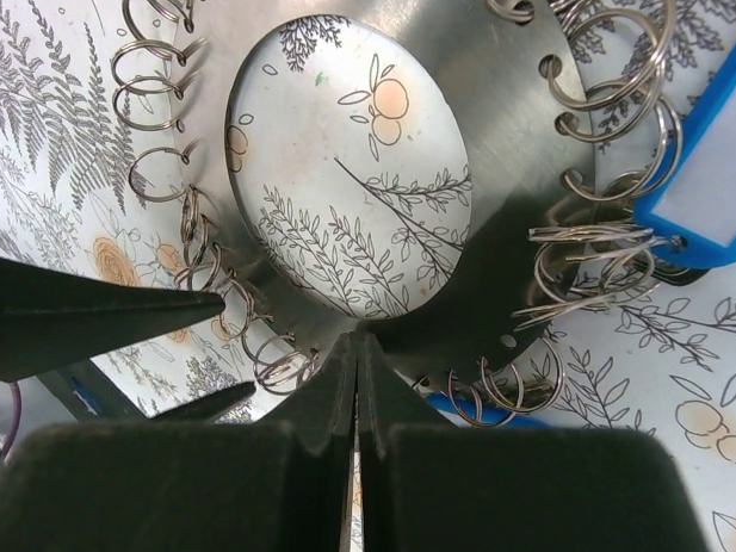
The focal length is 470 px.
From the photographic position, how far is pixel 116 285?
5.42 inches

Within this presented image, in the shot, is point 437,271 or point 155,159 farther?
point 155,159

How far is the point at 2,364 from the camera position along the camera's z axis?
0.429 feet

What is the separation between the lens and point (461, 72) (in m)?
0.106

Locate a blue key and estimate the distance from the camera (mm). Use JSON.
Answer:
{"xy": [697, 193], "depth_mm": 90}

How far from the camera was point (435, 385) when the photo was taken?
14.8cm

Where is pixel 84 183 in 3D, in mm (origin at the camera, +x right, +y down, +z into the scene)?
(-138, -45, 226)

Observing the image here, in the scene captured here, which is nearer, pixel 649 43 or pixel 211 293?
pixel 649 43

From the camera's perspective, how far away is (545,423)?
0.434ft

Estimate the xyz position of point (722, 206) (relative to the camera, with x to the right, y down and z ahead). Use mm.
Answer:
(67, -13, 89)

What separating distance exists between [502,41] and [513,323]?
0.067m

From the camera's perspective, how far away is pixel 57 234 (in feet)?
0.882

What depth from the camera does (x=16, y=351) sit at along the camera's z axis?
0.411 feet

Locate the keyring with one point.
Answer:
(558, 92)

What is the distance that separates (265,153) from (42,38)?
0.128 metres

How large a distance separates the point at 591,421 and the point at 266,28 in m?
0.139

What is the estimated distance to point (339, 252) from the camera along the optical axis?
15.0 cm

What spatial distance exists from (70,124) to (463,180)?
19.0 centimetres
